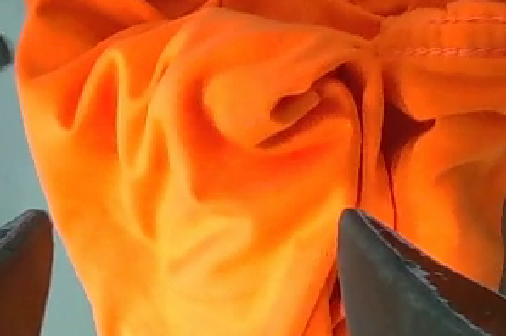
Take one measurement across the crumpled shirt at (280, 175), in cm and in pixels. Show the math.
Actual span ≈ 16.4 cm
Edges: (15, 73), (504, 262)
Apparent span = √((504 - 15)² + (262 - 73)²) = 524 px
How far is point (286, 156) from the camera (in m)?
0.17
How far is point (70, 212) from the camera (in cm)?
23.6
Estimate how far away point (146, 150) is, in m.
0.19
